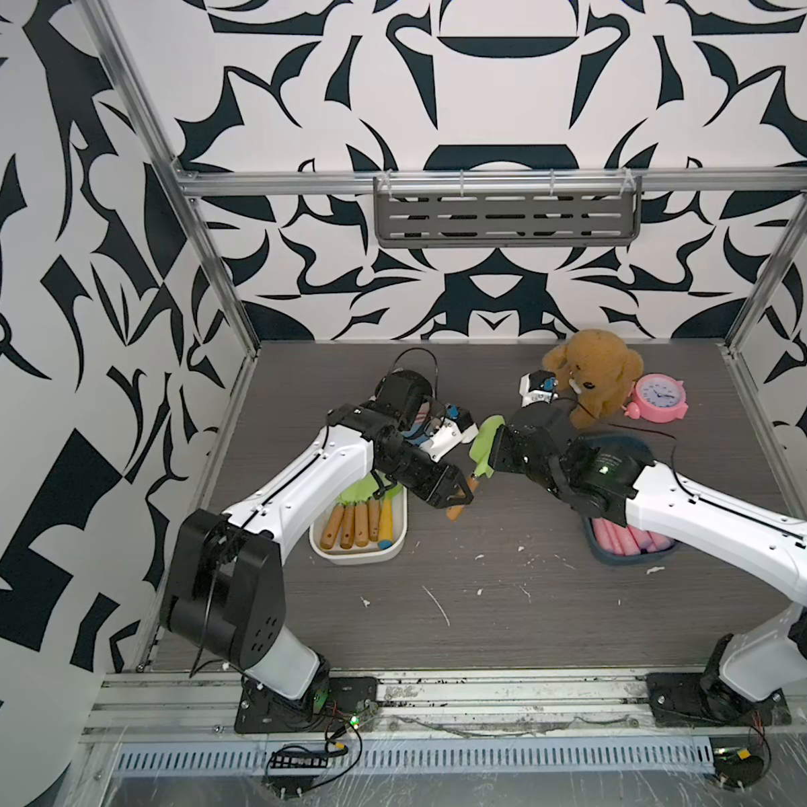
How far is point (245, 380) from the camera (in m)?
1.22
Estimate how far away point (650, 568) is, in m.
0.89
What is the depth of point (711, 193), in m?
0.99
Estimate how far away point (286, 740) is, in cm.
72.9
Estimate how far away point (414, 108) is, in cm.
85.7
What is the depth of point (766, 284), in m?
1.11
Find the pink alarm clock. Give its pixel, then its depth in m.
(655, 397), 1.101 m
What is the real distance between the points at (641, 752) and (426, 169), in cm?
100.4
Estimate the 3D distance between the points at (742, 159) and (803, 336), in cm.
37.5
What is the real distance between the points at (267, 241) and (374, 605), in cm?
74.7
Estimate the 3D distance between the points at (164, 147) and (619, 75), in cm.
78.2
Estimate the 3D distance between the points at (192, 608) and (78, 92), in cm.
78.5
